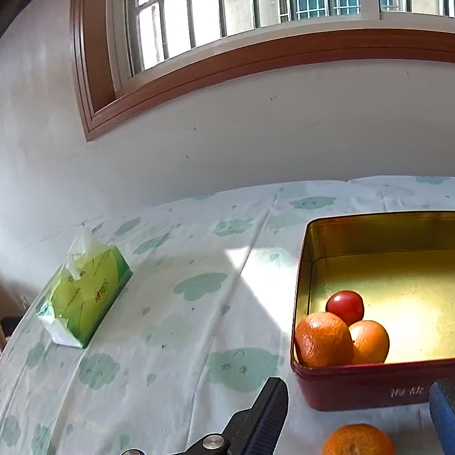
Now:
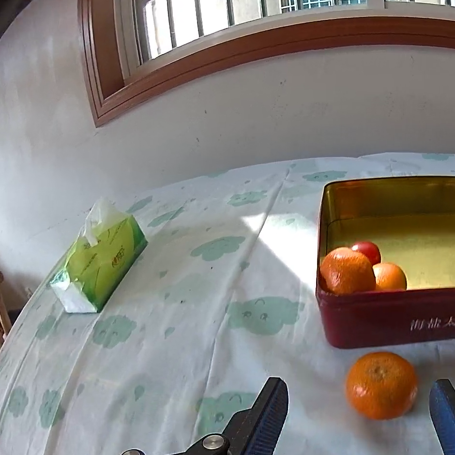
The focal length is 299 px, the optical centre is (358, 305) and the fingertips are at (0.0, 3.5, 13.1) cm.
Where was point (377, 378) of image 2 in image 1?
out of view
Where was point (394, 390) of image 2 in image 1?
out of view
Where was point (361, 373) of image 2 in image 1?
[336, 448]
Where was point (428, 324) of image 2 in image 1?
[410, 391]
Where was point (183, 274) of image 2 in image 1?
[165, 313]
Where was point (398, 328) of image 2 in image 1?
[378, 395]
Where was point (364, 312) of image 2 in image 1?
[341, 384]
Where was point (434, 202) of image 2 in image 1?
[427, 237]
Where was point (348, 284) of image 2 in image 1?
[323, 356]
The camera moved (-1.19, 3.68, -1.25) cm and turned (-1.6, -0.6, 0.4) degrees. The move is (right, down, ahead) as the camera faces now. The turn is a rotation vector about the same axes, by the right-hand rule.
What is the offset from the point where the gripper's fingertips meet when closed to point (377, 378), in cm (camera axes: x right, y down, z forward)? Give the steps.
Same point in image 1: out of view, so can't triangulate
Depth by eye ≈ 15.9 cm
Right of the camera = (x - centre x) * depth / focal length = (377 - 358) * 15.9 / 299 = 1.0 cm
Down from the camera = (y - centre y) * depth / focal length = (378 - 305) * 15.9 / 299 = 3.9 cm
Offset = (right, down, depth) - fingertips = (1.0, 3.9, 15.9) - (0.0, 3.5, 13.1) = (1.0, 0.4, 2.8) cm
Would the fingertips close on that exact spot? no
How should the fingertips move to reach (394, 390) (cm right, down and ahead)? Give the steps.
Same point in image 1: out of view, so can't triangulate
Depth by eye ≈ 15.6 cm
Right of the camera ≈ 2.0 cm
Down from the camera ≈ 4.6 cm
Offset = (right, down, depth) - fingertips = (2.0, 4.6, 15.6) - (0.0, 3.5, 13.1) = (2.0, 1.1, 2.5) cm
Would the fingertips close on that exact spot? no
